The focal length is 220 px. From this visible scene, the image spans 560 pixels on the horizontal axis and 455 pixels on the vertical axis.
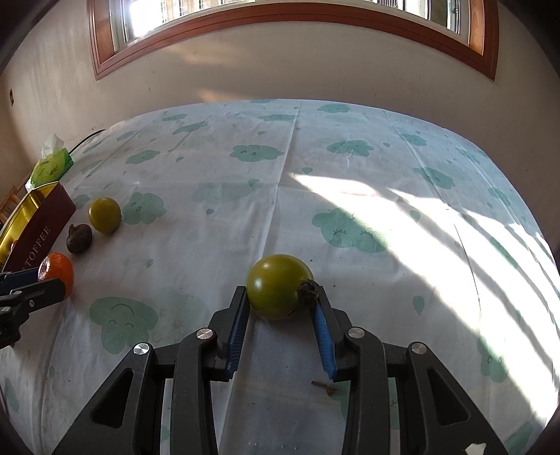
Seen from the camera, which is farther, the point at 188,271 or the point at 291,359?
the point at 188,271

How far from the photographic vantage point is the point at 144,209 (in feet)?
0.618

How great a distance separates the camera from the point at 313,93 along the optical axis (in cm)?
53.2

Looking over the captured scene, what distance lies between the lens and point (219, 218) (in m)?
0.174

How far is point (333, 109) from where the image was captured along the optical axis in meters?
0.359

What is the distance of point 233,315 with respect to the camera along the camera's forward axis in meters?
0.088

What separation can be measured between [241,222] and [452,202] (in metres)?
0.230

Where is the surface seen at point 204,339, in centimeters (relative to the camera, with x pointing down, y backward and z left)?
(3.8, -7.1, 2.8)

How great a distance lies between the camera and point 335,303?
12.4cm

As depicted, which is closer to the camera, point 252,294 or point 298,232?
point 252,294

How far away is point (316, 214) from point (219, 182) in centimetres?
10.4

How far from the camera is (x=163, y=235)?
0.165 metres

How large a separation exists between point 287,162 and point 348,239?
4.58 inches

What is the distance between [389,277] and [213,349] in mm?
120

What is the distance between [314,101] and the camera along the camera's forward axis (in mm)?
396

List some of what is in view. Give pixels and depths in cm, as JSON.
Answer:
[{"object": "small twig", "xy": [327, 387], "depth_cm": 9.2}]

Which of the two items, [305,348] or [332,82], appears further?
[332,82]

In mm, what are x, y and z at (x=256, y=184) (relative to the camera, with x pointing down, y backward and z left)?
(-51, -201, 21)
